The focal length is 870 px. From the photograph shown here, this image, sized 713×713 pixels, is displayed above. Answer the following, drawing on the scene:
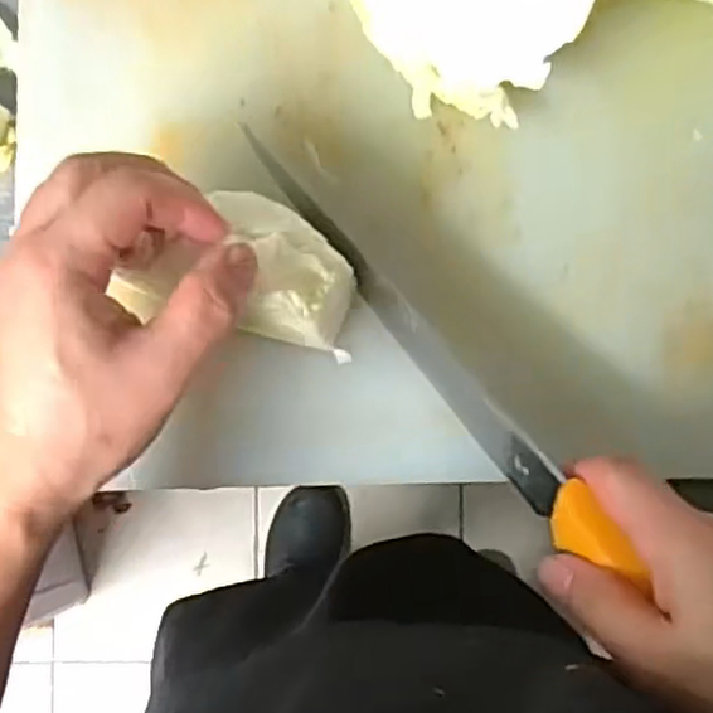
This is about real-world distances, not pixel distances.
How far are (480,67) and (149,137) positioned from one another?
162 mm

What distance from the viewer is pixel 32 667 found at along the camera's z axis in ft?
4.132

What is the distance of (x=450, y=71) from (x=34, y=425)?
25.3cm

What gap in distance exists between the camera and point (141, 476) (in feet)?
1.335

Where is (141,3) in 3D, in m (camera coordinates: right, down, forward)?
(-0.107, -0.175, 0.440)

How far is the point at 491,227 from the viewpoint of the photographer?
0.421 m

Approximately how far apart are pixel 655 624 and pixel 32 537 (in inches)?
8.69

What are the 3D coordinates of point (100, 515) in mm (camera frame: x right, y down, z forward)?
(-388, 242, 1294)

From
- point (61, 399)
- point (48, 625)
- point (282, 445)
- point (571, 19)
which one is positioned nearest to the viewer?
point (61, 399)

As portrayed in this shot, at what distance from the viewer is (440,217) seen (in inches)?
16.60

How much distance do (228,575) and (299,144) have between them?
3.272 ft

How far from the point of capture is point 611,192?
0.429 m

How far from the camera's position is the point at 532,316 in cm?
42.0

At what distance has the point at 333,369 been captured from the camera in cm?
41.5

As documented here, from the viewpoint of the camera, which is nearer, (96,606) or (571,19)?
(571,19)

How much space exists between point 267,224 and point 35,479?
14.1cm

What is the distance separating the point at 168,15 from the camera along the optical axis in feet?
1.444

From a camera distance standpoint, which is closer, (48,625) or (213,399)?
(213,399)

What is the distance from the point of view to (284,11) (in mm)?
440

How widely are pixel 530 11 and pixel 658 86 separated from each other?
0.081 metres

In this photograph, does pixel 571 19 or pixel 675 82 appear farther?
pixel 675 82

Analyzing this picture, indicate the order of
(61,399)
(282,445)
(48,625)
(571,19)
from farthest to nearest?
(48,625)
(282,445)
(571,19)
(61,399)

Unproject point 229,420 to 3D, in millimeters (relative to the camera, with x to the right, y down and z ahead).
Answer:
(-61, 31, 417)
